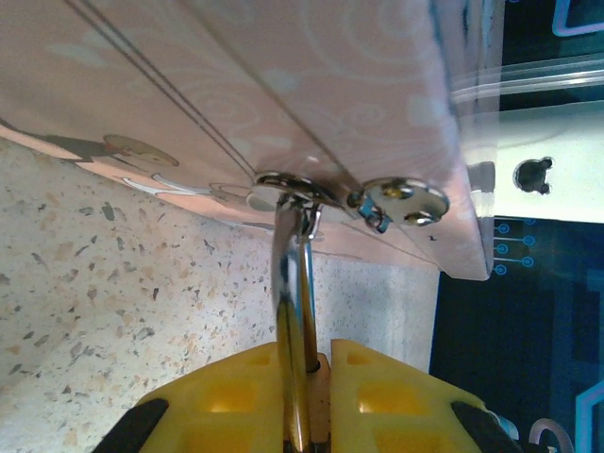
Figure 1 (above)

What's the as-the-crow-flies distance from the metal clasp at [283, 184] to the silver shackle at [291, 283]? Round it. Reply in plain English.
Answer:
It's about 2 centimeters.
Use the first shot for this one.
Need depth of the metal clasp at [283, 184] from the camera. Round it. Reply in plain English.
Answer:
It's 6 centimeters away.
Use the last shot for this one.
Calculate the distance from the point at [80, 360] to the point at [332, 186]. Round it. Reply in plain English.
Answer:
That's roughly 8 centimeters.
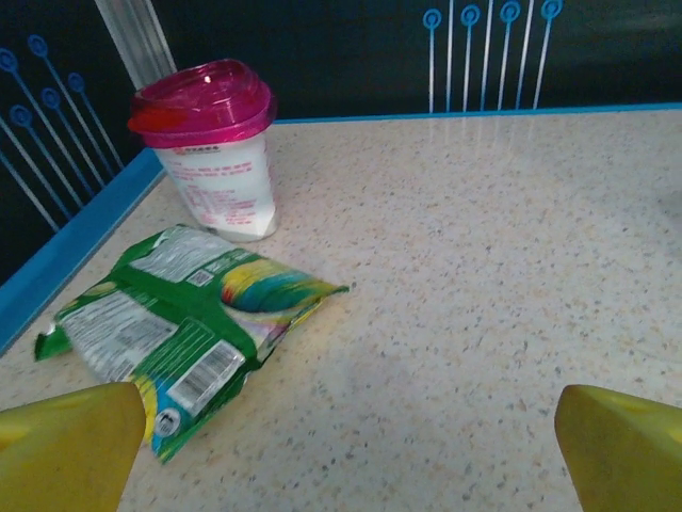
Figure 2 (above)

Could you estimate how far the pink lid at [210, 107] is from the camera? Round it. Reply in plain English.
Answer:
Looks like 25 centimeters.
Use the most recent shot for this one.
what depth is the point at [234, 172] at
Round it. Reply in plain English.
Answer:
It's about 27 centimeters away.
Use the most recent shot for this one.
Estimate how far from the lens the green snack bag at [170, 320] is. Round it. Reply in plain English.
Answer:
Roughly 22 centimeters from the viewpoint.
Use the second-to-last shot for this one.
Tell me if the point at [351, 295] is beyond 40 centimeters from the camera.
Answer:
no
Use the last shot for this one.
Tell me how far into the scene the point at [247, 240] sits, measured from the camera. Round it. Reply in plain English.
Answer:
Maybe 32 centimeters.
